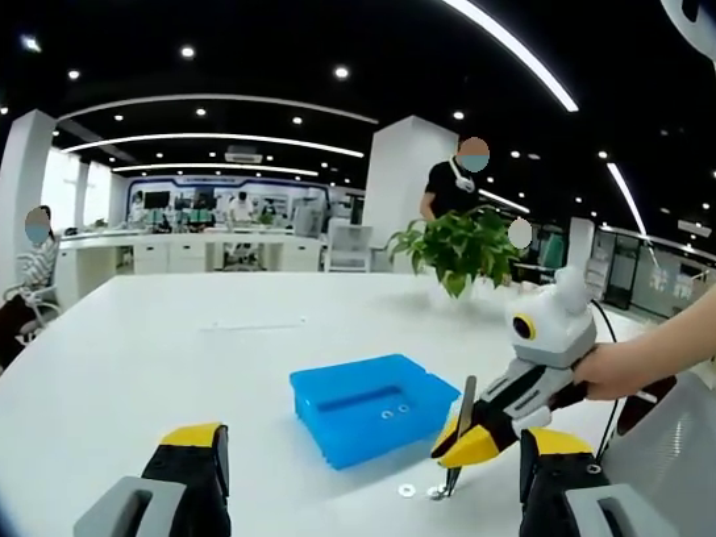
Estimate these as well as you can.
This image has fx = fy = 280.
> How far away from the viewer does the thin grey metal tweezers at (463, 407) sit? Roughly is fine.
The thin grey metal tweezers at (463, 407) sits about 19 cm away.
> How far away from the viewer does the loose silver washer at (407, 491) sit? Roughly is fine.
The loose silver washer at (407, 491) sits about 19 cm away.
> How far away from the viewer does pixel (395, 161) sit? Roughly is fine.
Pixel (395, 161) sits about 349 cm away.
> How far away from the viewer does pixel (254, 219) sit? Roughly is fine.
Pixel (254, 219) sits about 518 cm away.
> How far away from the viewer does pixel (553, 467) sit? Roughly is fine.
Pixel (553, 467) sits about 5 cm away.
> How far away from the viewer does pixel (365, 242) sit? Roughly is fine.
Pixel (365, 242) sits about 316 cm away.
